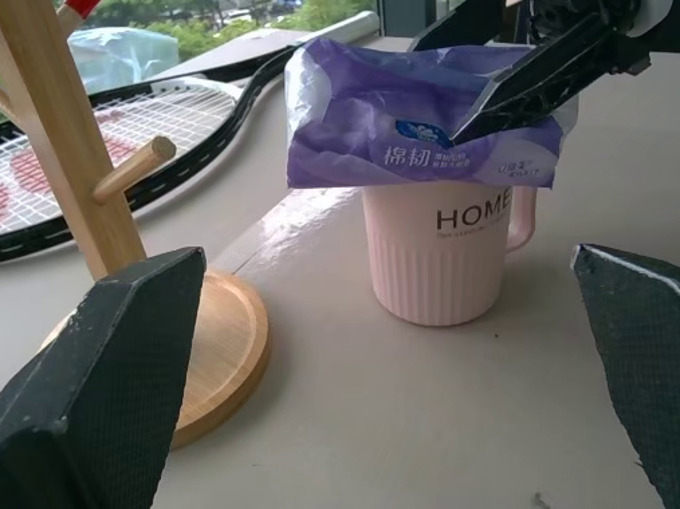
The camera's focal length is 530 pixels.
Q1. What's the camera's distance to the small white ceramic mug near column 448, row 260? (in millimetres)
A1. 252 mm

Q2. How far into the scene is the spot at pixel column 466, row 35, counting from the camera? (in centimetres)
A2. 26.4 cm

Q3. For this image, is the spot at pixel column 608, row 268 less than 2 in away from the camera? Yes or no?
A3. No

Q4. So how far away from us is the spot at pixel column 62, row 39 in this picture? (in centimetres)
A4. 18.9 cm

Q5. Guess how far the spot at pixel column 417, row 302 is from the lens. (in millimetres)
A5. 269 mm

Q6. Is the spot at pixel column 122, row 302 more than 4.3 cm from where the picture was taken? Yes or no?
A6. Yes

